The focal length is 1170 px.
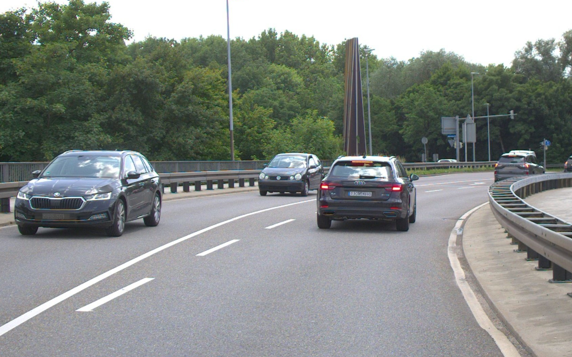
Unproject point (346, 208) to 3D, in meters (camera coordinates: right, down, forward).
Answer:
(1.12, 0.55, 21.43)

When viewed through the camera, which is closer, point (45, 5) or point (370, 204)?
point (370, 204)

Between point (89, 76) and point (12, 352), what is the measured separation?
42.4m

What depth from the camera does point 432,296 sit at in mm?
12721

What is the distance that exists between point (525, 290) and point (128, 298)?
4.22m

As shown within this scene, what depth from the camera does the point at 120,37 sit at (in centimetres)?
5705

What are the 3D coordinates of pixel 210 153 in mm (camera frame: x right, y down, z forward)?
(-3597, -1180, 55386)

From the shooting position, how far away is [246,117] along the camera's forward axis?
55.5 meters

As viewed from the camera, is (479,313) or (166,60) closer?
(479,313)

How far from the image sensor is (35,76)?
168 ft

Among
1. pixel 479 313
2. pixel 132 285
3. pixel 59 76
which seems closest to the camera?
pixel 479 313

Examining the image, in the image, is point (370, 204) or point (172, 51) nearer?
point (370, 204)

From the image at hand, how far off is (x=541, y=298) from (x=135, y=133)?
136ft

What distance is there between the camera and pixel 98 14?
183ft

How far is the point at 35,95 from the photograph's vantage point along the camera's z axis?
51132 millimetres

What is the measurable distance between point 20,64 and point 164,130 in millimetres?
7133

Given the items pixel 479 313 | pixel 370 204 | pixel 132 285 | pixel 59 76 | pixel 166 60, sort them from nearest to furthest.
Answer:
pixel 479 313 < pixel 132 285 < pixel 370 204 < pixel 59 76 < pixel 166 60

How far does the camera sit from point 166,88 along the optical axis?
5168 cm

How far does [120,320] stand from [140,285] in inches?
110

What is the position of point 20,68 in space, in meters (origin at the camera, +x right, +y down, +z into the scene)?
(-11.98, -4.93, 52.58)

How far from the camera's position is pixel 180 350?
29.5ft

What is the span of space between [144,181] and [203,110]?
31.6 meters

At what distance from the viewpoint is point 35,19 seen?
2149 inches
